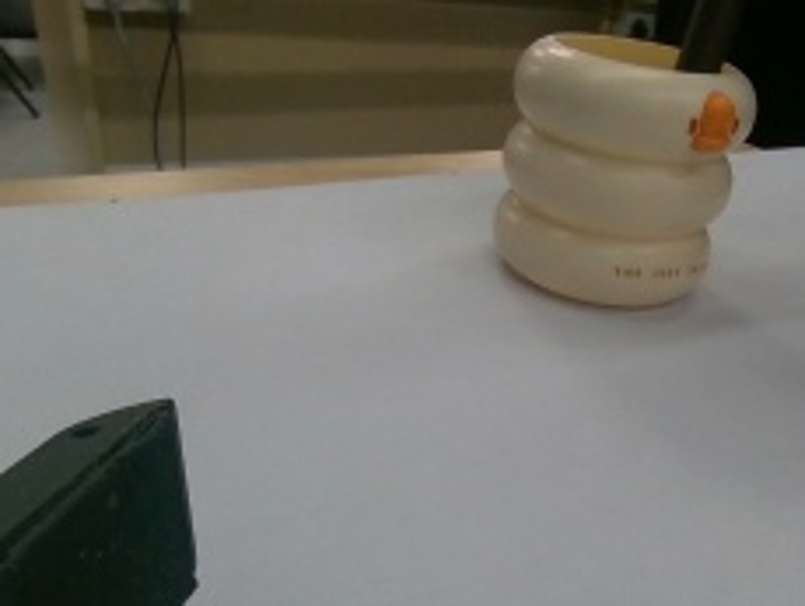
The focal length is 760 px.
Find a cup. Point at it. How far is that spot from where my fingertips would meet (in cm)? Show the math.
Where the fingertips would meet: pixel (552, 457), depth ≈ 11.2 cm
Cup: pixel (617, 166), depth ≈ 30.0 cm
Ahead = object depth - fingertip depth = 30.0 - 11.2 = 18.8 cm
Right of the fingertips ≈ 4.4 cm
Down from the fingertips ≈ -10.4 cm
Straight-line distance = sqrt(ahead^2 + right^2 + down^2) = sqrt(18.8^2 + 4.4^2 + (-10.4)^2) = 21.9 cm
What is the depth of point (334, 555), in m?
0.191
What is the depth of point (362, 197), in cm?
41.0
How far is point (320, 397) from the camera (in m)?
0.249
